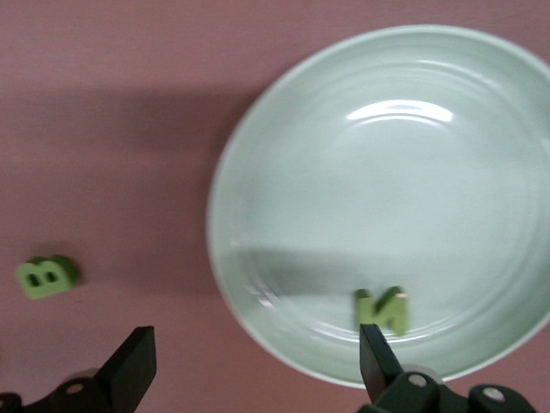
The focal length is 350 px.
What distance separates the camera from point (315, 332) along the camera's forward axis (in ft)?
0.70

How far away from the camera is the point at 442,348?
20.6 cm

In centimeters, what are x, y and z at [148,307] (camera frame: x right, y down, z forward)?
(-8.2, 6.5, 22.5)

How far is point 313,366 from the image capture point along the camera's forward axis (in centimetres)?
20.6

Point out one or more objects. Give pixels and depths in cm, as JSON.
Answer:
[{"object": "green letter", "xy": [383, 309], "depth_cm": 20.7}]

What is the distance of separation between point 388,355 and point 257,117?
0.11 meters

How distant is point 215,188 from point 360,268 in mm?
98

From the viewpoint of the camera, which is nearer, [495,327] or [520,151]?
[520,151]

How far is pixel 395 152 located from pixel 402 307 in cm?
9.3

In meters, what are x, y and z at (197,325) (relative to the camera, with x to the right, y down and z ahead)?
(-0.050, 0.078, 0.227)

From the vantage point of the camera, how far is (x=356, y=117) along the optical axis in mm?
179

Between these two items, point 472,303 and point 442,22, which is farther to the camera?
point 472,303

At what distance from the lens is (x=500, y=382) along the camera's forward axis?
0.23 meters

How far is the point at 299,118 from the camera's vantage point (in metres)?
0.18

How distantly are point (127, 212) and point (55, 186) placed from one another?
4.4 cm

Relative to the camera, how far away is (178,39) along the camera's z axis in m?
0.18

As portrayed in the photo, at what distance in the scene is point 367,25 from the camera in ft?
0.56

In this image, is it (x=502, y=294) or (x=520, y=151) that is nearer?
(x=520, y=151)
